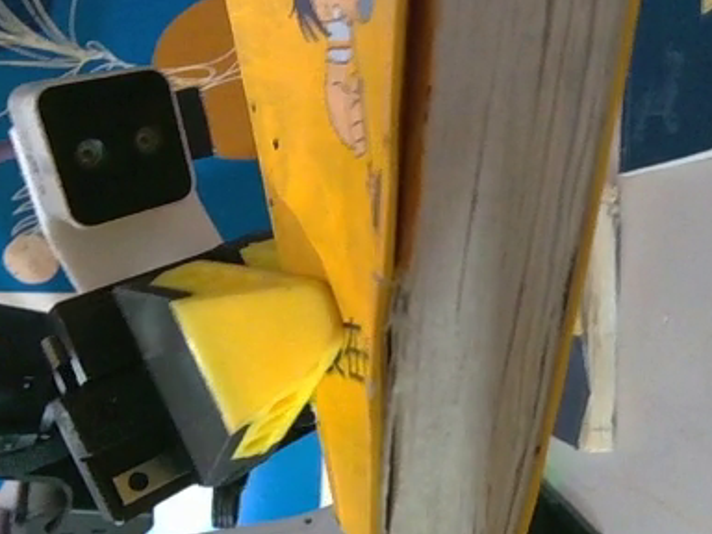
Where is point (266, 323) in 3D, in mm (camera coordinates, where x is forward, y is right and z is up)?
(167, -20, -13)

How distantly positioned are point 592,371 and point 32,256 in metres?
0.514

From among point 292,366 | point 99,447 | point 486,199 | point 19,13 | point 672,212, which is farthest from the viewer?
point 19,13

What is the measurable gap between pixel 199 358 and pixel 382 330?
0.118 meters

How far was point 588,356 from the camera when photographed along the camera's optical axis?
478 millimetres

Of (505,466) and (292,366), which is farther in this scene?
(292,366)

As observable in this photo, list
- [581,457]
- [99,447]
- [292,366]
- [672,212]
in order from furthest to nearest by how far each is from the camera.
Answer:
[581,457] > [672,212] > [99,447] > [292,366]

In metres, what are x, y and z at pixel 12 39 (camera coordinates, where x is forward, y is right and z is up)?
(0.698, -0.310, 0.204)

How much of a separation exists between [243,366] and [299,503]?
72.5 cm

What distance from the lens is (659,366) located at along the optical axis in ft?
1.408

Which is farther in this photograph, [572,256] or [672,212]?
[672,212]

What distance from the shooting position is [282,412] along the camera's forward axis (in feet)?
0.578

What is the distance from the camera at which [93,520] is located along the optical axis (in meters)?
0.330

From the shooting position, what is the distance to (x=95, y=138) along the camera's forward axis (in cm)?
22.3

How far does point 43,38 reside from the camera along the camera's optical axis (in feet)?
2.319

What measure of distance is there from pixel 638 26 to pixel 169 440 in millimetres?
387

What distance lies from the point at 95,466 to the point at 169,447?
0.021m

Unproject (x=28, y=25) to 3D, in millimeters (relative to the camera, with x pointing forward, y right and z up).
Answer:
(701, -297, 219)

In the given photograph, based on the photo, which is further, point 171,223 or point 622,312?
point 622,312

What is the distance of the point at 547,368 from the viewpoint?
0.204ft

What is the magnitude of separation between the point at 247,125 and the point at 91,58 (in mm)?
156

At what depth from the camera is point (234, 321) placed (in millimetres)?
167

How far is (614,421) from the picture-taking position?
475 millimetres
